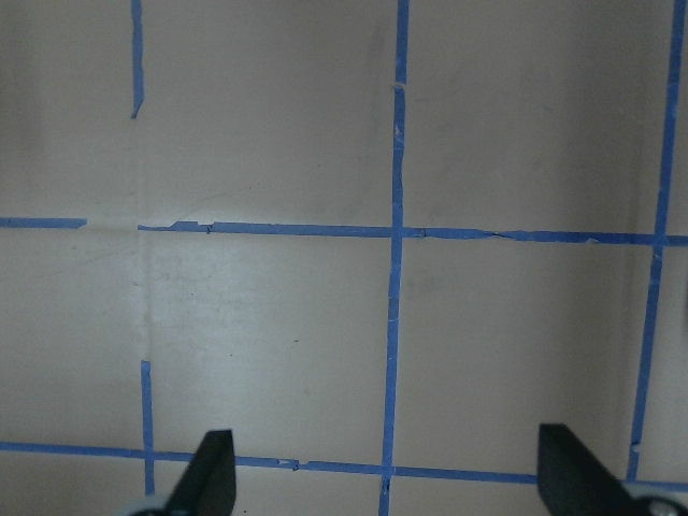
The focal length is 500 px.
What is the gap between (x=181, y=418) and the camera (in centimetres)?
51.1

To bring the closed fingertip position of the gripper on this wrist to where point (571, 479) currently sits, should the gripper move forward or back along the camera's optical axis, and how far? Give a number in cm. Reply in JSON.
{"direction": "back", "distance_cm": 3.7}

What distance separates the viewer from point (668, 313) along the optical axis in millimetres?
464

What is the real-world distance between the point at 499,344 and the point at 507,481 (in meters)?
0.14

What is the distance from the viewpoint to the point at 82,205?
48.6 cm

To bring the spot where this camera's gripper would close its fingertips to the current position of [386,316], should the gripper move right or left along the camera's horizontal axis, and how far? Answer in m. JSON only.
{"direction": "right", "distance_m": 0.027}

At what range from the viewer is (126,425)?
516 mm

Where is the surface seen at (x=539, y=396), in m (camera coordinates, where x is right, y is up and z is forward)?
(0.186, -0.134, 0.483)

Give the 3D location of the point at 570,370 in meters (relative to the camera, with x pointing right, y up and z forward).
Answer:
(0.214, -0.107, 0.478)

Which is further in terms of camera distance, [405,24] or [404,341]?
[404,341]

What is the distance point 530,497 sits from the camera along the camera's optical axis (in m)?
0.50

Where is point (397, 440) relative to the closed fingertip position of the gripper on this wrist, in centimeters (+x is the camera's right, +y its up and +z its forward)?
(3.9, -12.4, 33.9)

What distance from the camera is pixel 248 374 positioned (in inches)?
19.68

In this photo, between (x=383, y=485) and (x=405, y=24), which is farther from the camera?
(x=383, y=485)

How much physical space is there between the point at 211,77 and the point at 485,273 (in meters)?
0.31

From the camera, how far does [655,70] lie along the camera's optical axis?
435 mm

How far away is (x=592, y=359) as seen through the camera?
47.5cm

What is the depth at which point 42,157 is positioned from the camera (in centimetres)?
48.1

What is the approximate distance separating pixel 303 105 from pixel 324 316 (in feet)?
0.65

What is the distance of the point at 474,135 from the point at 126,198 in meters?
0.33

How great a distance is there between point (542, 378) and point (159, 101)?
1.470 ft

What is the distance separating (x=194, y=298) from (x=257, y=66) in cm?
22.8

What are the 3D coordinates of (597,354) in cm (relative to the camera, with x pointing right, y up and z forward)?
(23.8, -9.1, 47.4)

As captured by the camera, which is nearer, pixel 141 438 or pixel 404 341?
pixel 404 341

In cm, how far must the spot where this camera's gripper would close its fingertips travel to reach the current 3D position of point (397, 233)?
32.2
